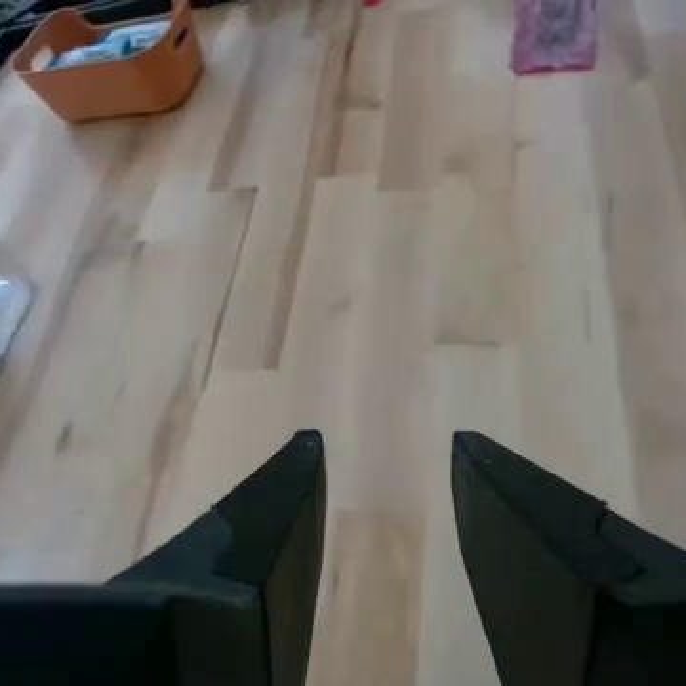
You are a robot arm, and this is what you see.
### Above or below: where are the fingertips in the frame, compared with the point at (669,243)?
below

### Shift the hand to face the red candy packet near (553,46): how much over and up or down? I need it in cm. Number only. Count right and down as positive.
[14.8, -11.0]

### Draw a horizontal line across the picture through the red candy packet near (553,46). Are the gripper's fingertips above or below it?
below

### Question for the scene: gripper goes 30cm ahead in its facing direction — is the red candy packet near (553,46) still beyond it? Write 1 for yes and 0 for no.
1

